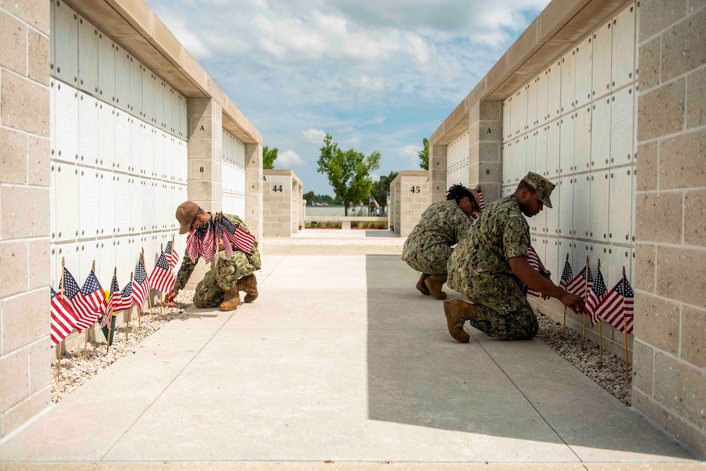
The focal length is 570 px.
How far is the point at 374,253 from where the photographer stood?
14383 mm

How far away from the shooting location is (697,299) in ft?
9.29

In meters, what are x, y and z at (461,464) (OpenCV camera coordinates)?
(0.52, 1.10, 2.75)

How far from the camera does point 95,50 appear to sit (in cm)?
526

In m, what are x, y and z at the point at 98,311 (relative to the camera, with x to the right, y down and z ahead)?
(-2.05, 0.61, 4.64)

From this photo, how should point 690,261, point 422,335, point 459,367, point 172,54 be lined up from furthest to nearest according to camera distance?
point 172,54 → point 422,335 → point 459,367 → point 690,261

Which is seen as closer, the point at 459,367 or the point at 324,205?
the point at 459,367

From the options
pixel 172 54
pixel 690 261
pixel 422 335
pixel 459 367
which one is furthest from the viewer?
pixel 172 54

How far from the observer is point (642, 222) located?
331cm

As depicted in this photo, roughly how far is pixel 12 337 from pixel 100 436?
706 mm

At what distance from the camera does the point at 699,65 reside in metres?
2.83

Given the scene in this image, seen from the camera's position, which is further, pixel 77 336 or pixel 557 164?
pixel 557 164

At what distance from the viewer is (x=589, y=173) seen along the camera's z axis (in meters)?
5.30

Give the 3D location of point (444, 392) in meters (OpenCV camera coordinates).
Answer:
(0.60, 1.03, 3.78)

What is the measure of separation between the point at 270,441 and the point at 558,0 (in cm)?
451

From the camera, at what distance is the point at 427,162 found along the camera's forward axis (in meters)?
46.5

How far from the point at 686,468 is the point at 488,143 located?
653 cm

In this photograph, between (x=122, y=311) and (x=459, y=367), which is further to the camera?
(x=122, y=311)

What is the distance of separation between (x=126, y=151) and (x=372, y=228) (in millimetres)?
30666

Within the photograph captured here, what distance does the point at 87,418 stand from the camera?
3.31m

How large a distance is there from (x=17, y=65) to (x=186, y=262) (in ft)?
11.8

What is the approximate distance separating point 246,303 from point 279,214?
16651 millimetres

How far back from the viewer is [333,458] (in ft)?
9.17
